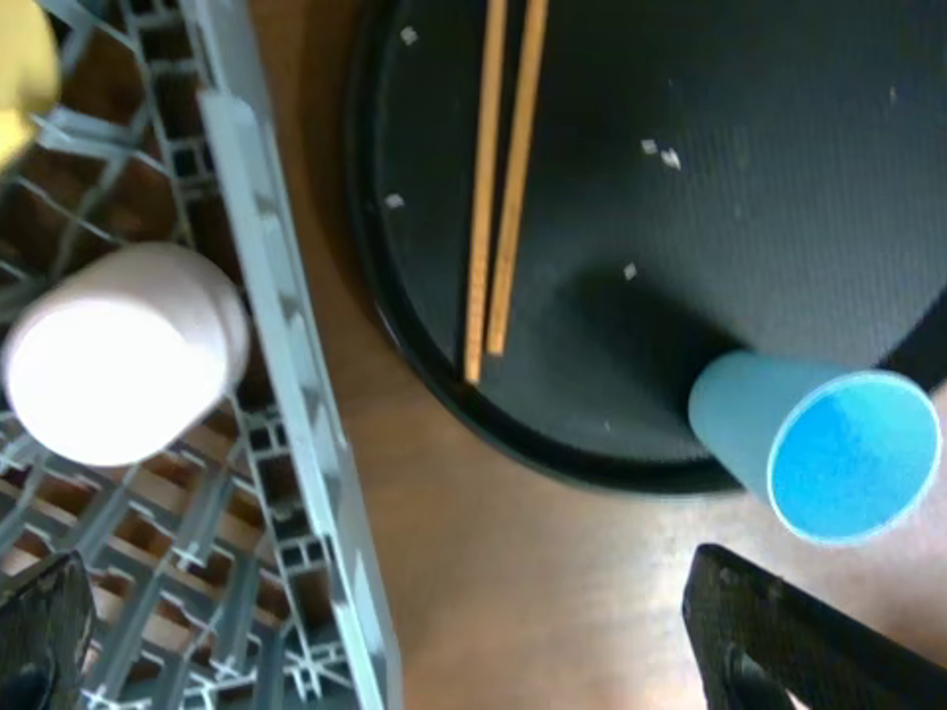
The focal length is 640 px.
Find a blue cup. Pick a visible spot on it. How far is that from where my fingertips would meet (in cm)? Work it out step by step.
Where the fingertips would meet: at (387, 583), depth ≈ 9.5 cm
Blue cup: at (819, 432), depth ≈ 31.8 cm
Ahead = object depth - fingertip depth = 31.8 - 9.5 = 22.3 cm
Right of the fingertips ≈ 21.4 cm
Down from the fingertips ≈ 0.5 cm
Total distance = √(ahead² + right² + down²) = √(22.3² + 21.4² + 0.5²) = 30.9 cm
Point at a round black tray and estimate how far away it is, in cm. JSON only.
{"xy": [815, 243], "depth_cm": 33.1}
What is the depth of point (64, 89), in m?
0.284
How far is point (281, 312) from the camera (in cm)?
21.9
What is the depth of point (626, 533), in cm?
37.0
